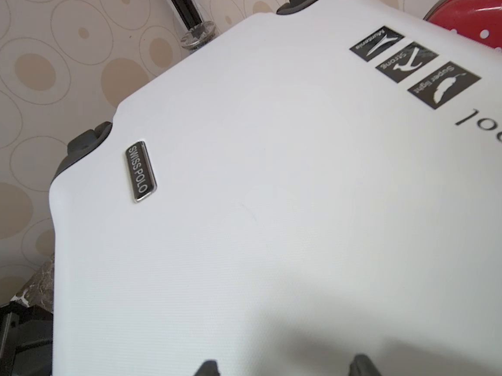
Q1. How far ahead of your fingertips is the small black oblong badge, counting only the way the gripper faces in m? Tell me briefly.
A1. I'd say 0.11m.

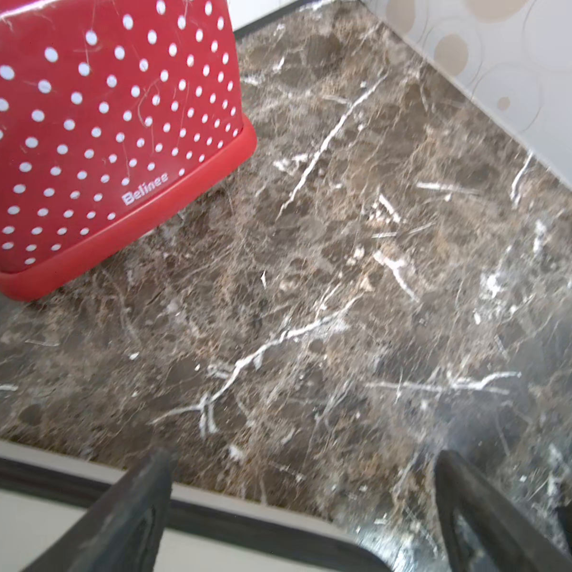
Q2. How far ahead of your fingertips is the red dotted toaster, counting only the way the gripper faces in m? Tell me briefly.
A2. I'd say 0.15m.

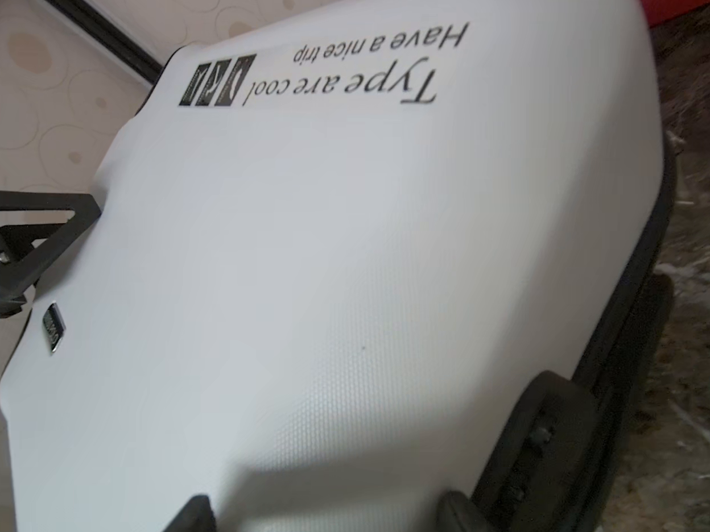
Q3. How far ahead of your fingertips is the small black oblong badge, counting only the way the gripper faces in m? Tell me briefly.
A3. I'd say 0.16m.

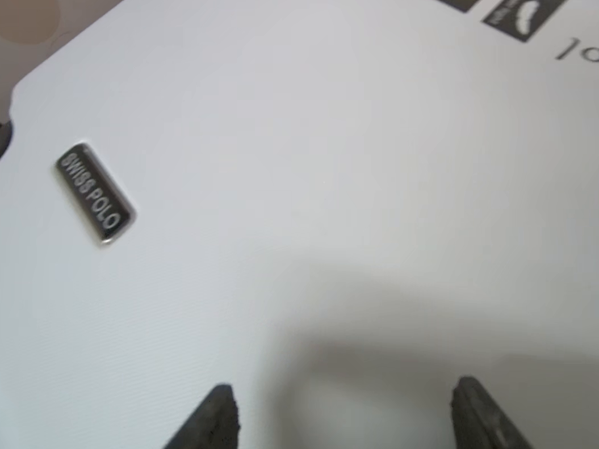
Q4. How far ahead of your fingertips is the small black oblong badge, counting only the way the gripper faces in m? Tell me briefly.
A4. I'd say 0.07m.

